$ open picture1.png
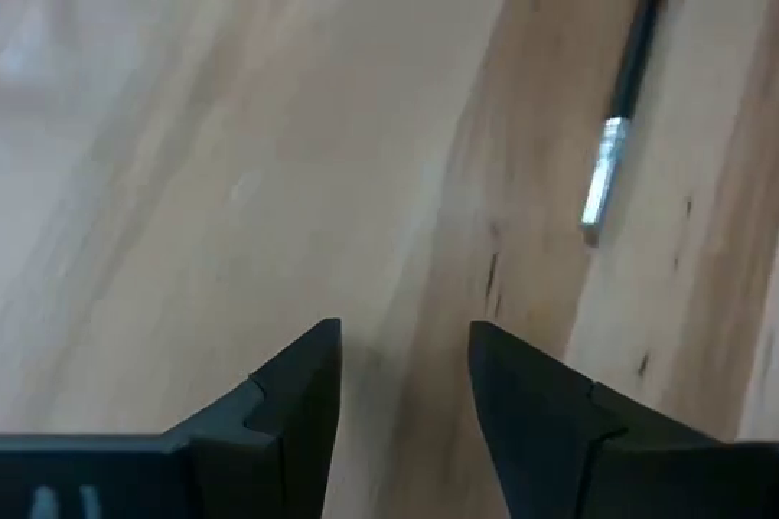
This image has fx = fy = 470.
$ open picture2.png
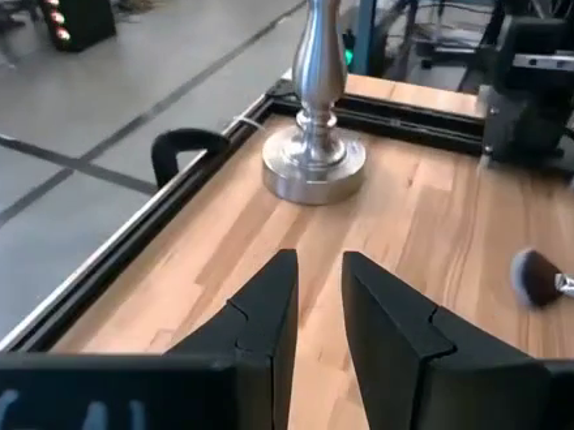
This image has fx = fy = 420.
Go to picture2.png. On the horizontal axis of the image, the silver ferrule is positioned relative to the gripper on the right.
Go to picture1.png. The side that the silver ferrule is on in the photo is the right.
